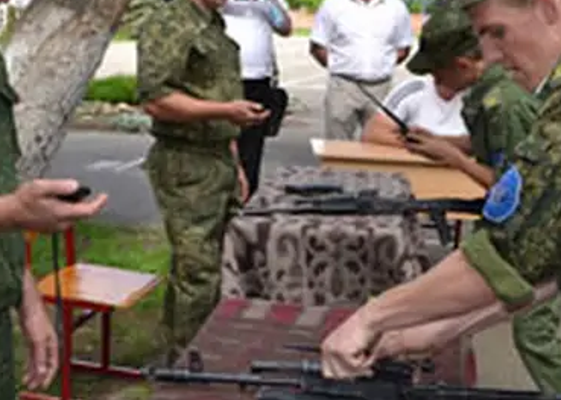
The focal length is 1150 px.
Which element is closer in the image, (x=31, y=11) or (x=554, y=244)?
(x=554, y=244)

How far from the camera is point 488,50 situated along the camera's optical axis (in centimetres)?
219

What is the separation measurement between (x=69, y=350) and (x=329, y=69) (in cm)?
358

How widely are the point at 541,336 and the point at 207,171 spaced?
4.97 feet

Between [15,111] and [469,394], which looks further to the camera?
[15,111]

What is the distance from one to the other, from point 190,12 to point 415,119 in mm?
1274

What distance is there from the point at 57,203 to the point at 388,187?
2.92 meters

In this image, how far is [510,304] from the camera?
6.39 feet

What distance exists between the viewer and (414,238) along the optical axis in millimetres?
4552

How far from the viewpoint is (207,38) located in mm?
4713

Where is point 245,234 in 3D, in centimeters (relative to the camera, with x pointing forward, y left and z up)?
(438, 13, -13)

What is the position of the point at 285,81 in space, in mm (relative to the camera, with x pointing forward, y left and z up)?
(26219, -104, 2723)

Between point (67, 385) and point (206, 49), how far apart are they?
1544 mm

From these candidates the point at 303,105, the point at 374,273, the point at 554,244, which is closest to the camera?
the point at 554,244

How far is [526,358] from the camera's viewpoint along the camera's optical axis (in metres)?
4.38

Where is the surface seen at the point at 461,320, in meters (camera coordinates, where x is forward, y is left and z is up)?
(2.31, -0.37, -0.24)

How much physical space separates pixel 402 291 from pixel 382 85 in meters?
5.92

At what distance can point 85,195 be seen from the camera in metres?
2.28

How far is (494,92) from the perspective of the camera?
154 inches

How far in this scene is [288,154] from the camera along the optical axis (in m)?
13.0

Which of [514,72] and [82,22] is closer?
[514,72]

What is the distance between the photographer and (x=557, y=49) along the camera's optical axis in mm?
2056

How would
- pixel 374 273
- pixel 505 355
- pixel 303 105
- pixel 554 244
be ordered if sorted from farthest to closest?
pixel 303 105
pixel 505 355
pixel 374 273
pixel 554 244
